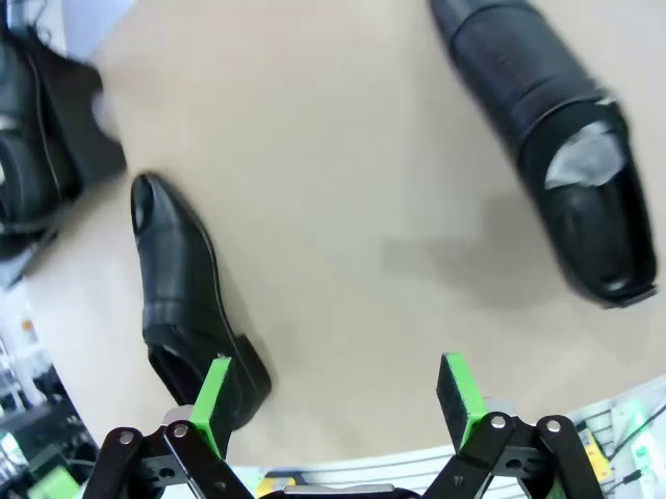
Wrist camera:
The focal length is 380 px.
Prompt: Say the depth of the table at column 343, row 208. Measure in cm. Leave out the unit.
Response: 31.5

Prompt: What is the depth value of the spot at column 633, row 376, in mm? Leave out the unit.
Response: 248

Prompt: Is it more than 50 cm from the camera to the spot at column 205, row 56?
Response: nope

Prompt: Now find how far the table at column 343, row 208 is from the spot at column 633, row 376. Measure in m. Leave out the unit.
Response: 0.305

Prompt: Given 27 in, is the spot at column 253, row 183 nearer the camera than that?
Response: yep

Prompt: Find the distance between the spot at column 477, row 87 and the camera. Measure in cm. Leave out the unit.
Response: 21.5

